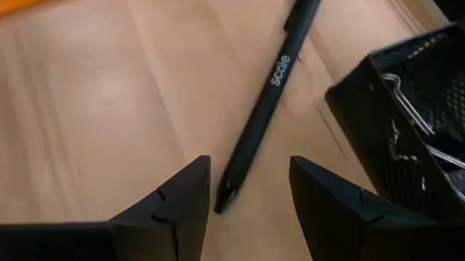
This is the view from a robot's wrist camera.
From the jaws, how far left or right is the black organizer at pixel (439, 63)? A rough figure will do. Probably 4 in to the right.
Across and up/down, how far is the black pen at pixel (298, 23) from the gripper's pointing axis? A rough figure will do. Shift 1 in to the right and 2 in up.
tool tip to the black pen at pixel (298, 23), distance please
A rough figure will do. Around 3 in, I'd say.
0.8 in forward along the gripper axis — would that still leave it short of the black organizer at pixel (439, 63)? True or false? True
